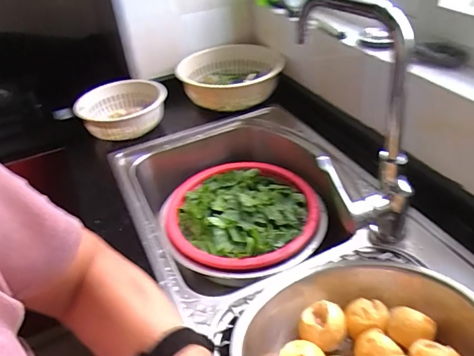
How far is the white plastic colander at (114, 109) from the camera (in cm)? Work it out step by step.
Edges: (72, 109), (164, 109)
Real span ≈ 23.1 cm
Span in the image = 164 - 72 = 92 px
Focal length ≈ 420 px
Distance from the camera = focal length × real span / span in the image = 420 × 23.1 / 92 = 105.5 cm
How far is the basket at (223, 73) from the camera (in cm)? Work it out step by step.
Edges: (174, 71), (282, 71)
Real span ≈ 29.7 cm
Span in the image = 282 - 174 = 108 px
Distance from the camera = focal length × real span / span in the image = 420 × 29.7 / 108 = 115.5 cm
